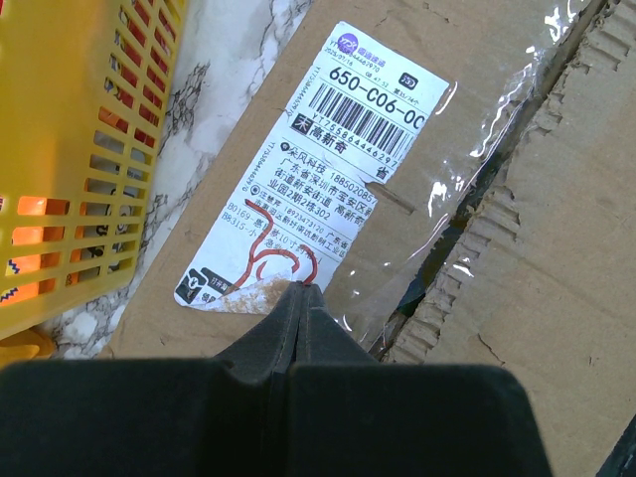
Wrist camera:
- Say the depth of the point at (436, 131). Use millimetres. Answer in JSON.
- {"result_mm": 147}
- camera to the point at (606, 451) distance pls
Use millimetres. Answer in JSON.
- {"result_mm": 143}
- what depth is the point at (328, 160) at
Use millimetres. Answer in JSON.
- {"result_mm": 149}
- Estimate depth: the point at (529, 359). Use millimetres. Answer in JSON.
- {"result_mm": 144}
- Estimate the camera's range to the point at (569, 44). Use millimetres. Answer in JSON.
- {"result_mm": 144}
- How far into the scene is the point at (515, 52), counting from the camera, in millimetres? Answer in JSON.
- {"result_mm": 145}
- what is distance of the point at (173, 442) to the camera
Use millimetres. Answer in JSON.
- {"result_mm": 30}
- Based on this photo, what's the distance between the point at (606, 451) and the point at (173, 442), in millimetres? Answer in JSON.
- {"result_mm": 175}
